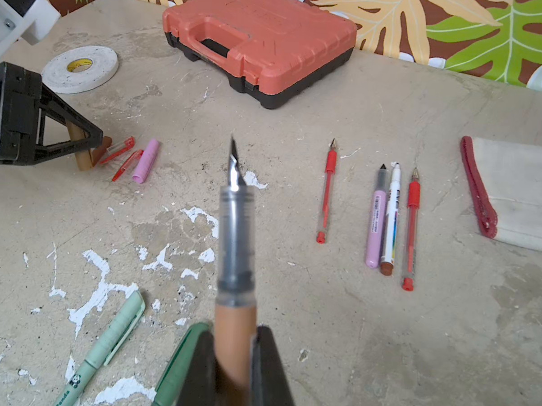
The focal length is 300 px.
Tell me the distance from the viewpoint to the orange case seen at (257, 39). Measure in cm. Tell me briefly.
Estimated at 40.8 cm.
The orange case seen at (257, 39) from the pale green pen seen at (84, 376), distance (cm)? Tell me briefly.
Best guess: 40.1 cm.
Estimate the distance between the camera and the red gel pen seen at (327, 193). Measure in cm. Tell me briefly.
33.0 cm or so.
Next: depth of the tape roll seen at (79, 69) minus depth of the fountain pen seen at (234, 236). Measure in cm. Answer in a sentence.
Depth difference is 36.8 cm.
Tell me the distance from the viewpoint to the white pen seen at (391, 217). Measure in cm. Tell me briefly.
31.3 cm, roughly.
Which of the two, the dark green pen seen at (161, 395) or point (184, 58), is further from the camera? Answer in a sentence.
I think point (184, 58).
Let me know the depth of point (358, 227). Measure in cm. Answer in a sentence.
I'd say 31.7 cm.
